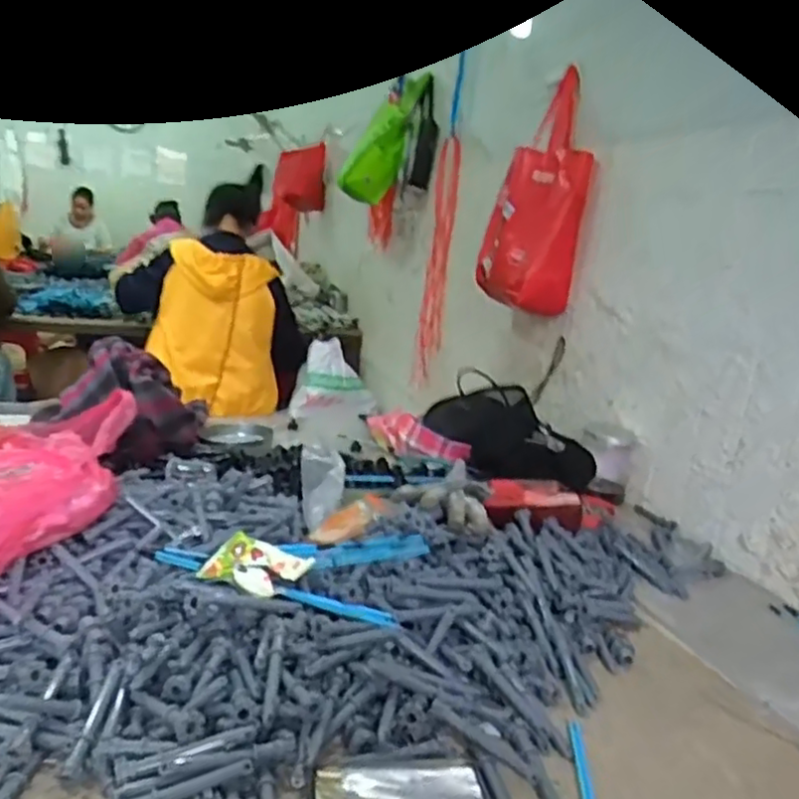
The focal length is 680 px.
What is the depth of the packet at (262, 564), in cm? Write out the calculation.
Edge pixels: (196, 576), (313, 559)
Actual span: about 11.8 cm
Span in pixels = sqrt((313 - 196)^2 + (576 - 559)^2) = 118 px
Distance from the camera = focal length * actual span / span in pixels = 680 * 11.8 / 118 = 68.0 cm
